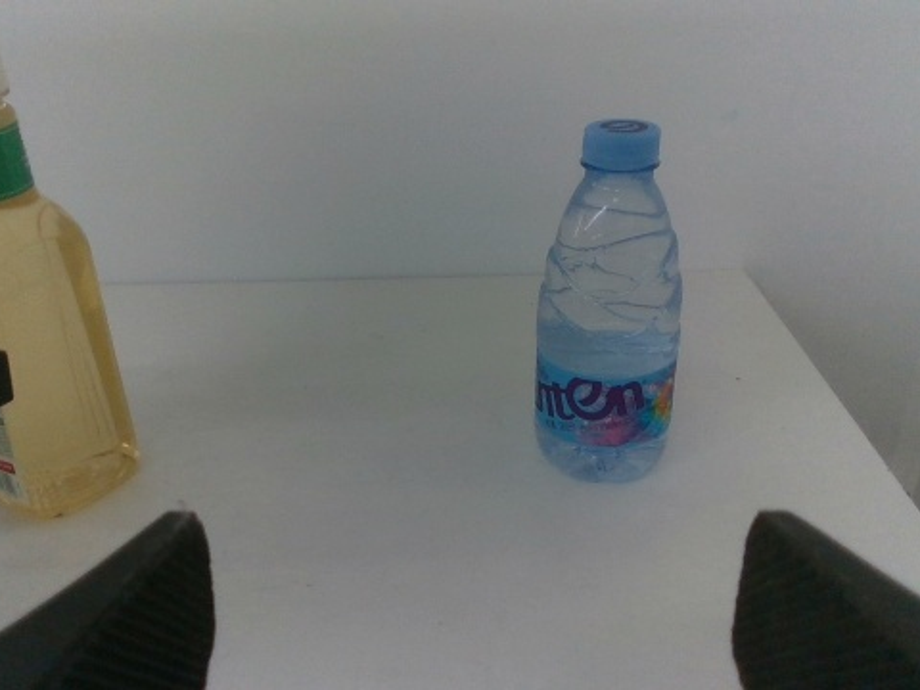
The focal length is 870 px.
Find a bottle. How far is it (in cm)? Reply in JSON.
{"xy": [610, 288], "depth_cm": 36.5}
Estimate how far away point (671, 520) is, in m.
0.39
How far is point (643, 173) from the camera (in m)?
0.35
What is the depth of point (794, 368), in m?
0.51
